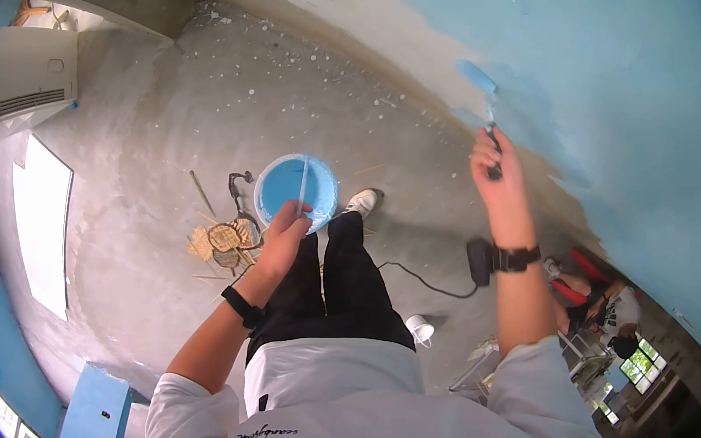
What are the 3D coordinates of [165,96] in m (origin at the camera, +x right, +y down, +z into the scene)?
(-0.763, -0.494, 0.846)

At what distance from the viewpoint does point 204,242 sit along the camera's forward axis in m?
1.154

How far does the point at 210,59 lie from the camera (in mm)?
840

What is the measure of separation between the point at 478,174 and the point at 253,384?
55.7 cm

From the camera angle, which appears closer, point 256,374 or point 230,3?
point 256,374

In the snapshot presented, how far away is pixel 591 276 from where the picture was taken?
1.557 metres

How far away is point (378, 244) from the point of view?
4.509 ft

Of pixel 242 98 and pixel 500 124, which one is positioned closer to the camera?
pixel 500 124

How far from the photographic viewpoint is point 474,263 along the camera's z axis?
1.153 feet

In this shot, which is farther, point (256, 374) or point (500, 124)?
point (500, 124)

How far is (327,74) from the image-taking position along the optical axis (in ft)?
3.240

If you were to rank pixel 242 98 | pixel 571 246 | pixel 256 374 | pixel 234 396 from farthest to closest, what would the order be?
1. pixel 571 246
2. pixel 242 98
3. pixel 256 374
4. pixel 234 396

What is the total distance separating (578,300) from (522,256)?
2.130 m

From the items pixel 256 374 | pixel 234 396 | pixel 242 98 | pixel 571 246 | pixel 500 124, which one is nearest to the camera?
pixel 234 396

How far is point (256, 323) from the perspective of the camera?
1.229ft

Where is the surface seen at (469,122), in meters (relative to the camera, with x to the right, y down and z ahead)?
(0.401, -0.324, 0.819)

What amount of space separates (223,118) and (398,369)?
1.049 m

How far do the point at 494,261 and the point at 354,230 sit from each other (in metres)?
0.752

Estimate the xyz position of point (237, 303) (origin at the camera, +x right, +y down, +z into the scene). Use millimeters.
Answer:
(-163, 122, 358)

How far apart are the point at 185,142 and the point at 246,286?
0.897m

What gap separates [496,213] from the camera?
352 mm

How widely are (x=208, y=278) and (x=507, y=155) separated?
4.477ft

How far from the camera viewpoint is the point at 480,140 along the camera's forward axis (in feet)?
1.230
